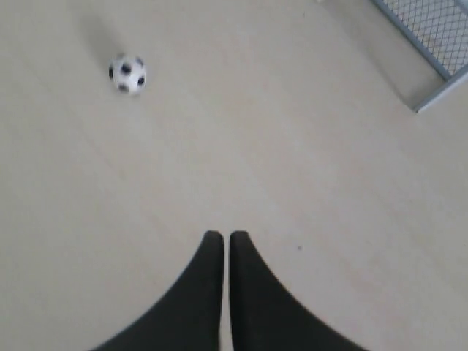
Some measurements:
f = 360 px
Prompt: how far away is the soccer ball from the camera in this shot
Response: around 38.0 centimetres

Prompt: What lateral offset separates the soccer ball from the gripper's fingertips?
Response: left: 10.7 centimetres

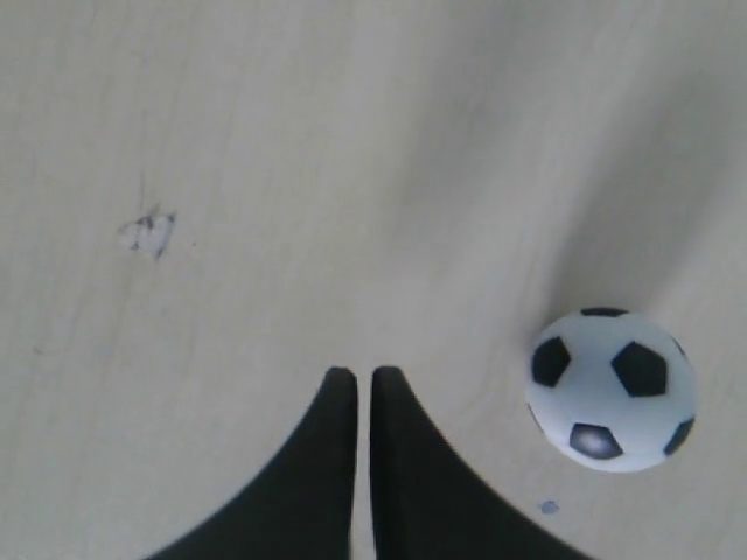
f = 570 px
Prompt: how far away is the soccer ball from the camera in this shot
Response: around 11.5 centimetres

Prompt: What lateral offset separates the soccer ball from the gripper's fingertips?
Response: right: 4.8 centimetres

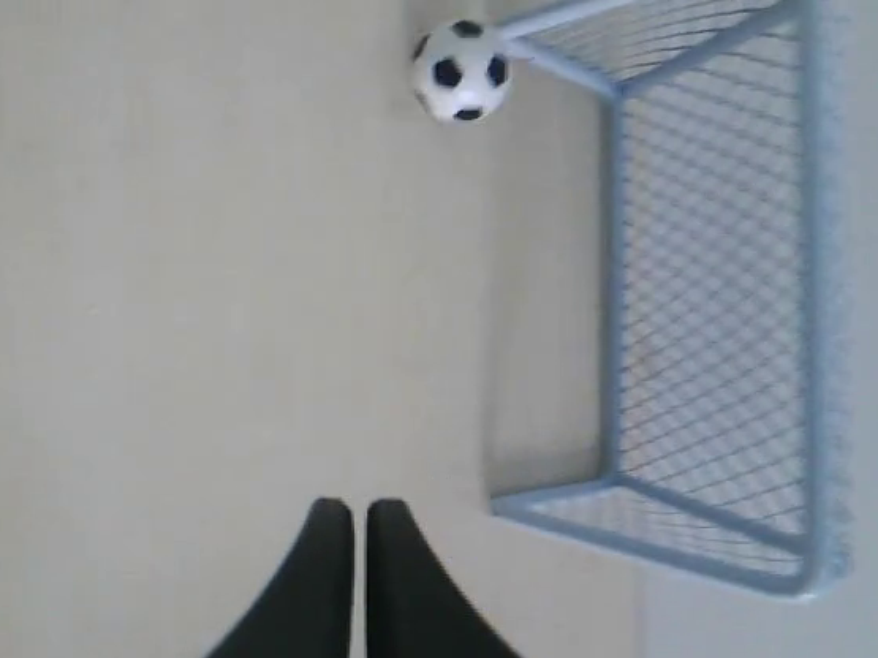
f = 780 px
Prompt: how far away is the soccer ball from the camera in this shot
Response: around 29.2 centimetres

Prompt: What lateral offset separates the soccer ball from the gripper's fingertips?
Response: right: 3.5 centimetres

